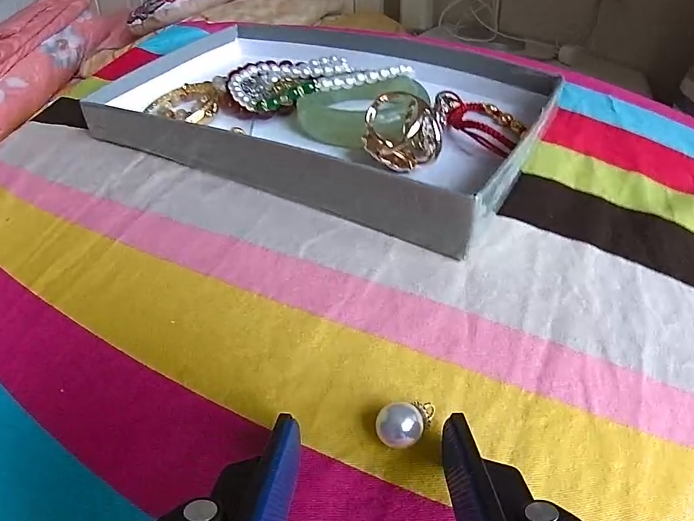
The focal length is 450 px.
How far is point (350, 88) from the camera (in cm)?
23.2
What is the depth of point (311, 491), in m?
0.120
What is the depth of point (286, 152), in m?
0.177
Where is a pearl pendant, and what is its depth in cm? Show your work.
Position in the image: (402, 423)
Endpoints: (375, 425), (427, 425)
Span in the image = 427 - 375 = 52 px
Real span ~ 1.5 cm
Depth = focal length * real span / span in the image = 450 * 1.5 / 52 = 13.0 cm
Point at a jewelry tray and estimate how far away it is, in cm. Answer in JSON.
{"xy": [434, 207], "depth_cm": 15.9}
